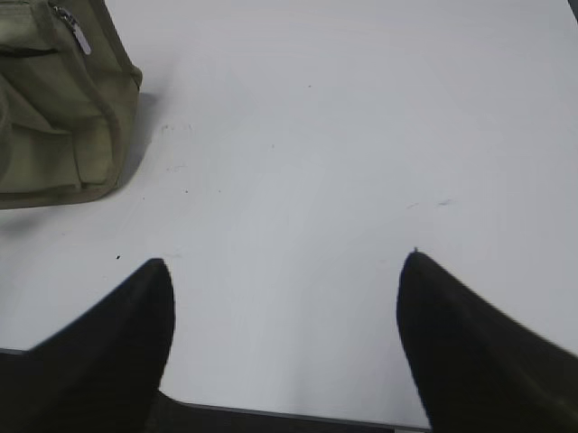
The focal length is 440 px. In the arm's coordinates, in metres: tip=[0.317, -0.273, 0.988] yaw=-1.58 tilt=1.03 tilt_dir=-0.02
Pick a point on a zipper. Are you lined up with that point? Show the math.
Zipper: pixel (63, 13)
Spot straight below the gripper: (277, 424)
Offset right in the image ≈ -0.158 m
Offset up in the image ≈ 0.255 m
Image right, in the arm's axes = (cos(yaw), sin(yaw)) = (cos(-1.58), sin(-1.58)) = (-0.009, -1.000)
Image up, in the arm's axes = (-sin(yaw), cos(yaw)) = (1.000, -0.009)
Move = offset right * image right + offset up * image up = -0.158 * (-0.009, -1.000) + 0.255 * (1.000, -0.009) = (0.256, 0.156) m
Target = tip + move = (0.317, -0.273) + (0.256, 0.156) = (0.573, -0.117) m
Length of the move = sqrt(0.256^2 + 0.156^2) = 0.300 m
Lined up (within 0.02 m)? 0.300 >= 0.02, so no
